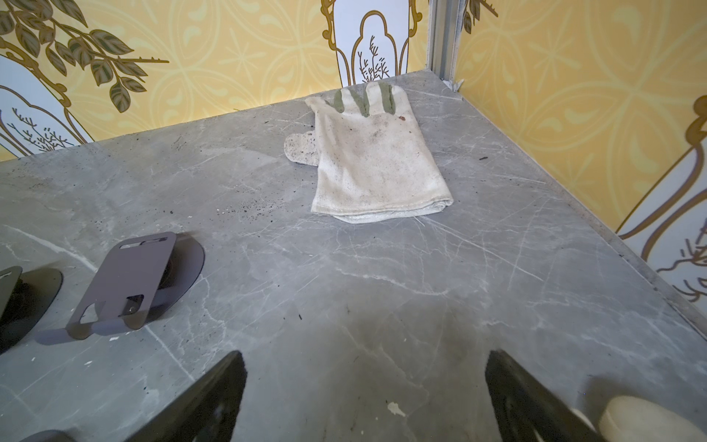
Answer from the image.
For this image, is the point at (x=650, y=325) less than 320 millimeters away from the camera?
yes

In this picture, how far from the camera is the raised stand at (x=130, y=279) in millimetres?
202 millimeters

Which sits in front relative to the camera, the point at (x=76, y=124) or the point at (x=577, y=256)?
the point at (x=577, y=256)

